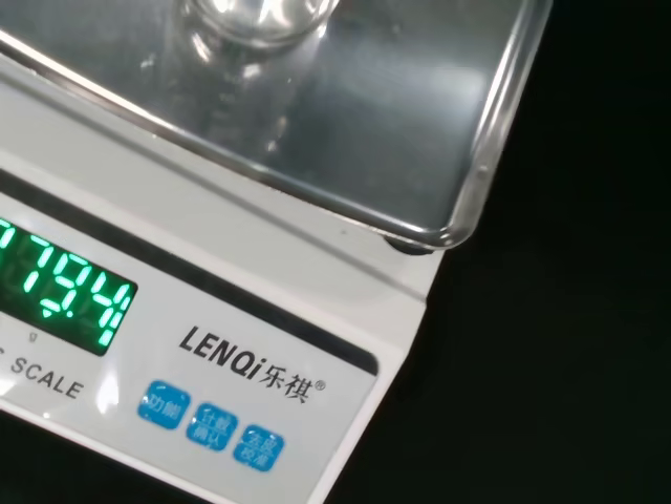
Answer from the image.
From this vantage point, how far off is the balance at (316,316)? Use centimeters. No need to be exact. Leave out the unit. 19
